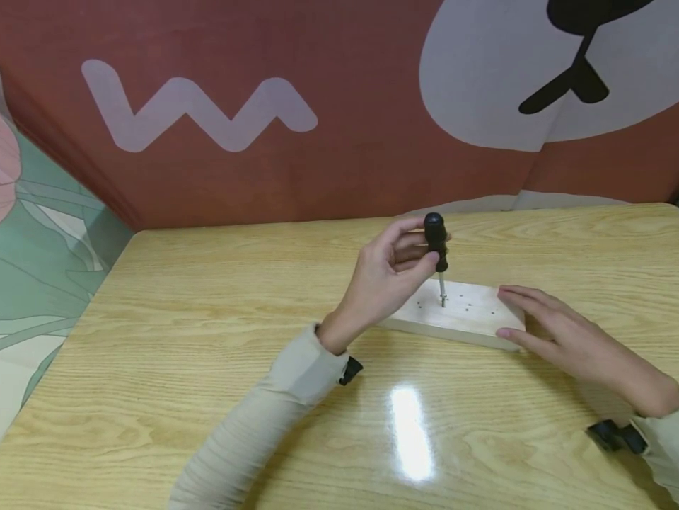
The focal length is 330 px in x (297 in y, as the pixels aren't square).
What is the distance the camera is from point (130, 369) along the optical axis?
0.499 m

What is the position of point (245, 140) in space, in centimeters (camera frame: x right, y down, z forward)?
(-12.8, -17.5, 45.8)

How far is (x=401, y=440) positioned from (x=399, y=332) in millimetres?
145

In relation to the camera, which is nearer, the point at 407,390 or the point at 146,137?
the point at 407,390

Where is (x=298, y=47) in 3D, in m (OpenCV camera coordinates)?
(-0.042, -0.237, 0.344)

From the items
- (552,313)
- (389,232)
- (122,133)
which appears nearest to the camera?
(389,232)

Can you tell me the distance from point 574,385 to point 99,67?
68.9cm

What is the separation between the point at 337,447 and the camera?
15.32 inches

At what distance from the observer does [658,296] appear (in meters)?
0.449

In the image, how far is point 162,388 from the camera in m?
0.468

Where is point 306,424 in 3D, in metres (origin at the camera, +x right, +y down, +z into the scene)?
(-0.040, 0.230, 0.408)

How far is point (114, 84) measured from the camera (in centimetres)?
40.0

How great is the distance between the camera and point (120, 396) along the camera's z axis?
473 mm

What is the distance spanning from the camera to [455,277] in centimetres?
51.3

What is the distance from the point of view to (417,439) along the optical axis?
1.251 feet

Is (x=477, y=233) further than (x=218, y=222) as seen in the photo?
No

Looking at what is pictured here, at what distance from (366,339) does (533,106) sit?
38.5 centimetres

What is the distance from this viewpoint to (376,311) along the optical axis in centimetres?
31.7

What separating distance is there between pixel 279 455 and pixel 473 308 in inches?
12.23

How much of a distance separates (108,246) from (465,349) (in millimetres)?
659

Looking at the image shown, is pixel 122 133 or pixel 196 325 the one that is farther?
pixel 196 325

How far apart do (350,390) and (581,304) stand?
336 mm

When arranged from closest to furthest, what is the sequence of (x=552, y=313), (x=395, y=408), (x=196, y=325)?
(x=552, y=313) → (x=395, y=408) → (x=196, y=325)
